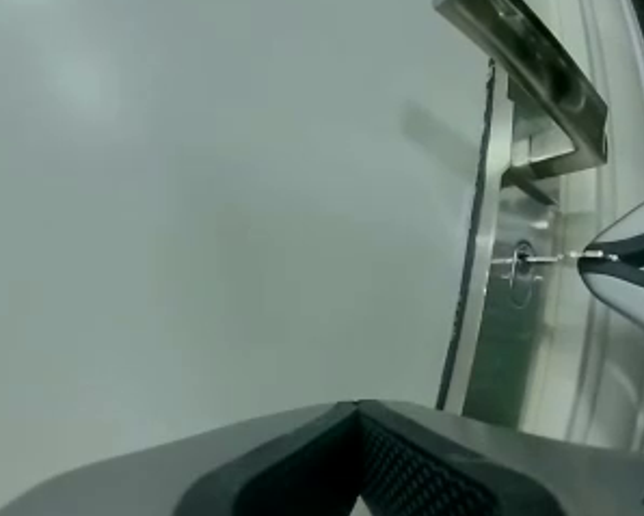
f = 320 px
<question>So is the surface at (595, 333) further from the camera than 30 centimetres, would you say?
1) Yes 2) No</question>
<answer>2</answer>
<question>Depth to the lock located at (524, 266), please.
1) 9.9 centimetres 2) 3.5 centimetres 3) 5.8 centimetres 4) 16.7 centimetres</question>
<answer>4</answer>
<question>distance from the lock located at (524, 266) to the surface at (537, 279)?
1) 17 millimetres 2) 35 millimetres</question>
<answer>1</answer>
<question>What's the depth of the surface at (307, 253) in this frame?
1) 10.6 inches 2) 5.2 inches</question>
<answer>2</answer>
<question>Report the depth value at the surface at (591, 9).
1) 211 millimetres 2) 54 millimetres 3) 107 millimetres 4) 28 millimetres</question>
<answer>1</answer>
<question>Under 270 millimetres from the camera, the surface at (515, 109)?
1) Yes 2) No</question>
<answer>1</answer>
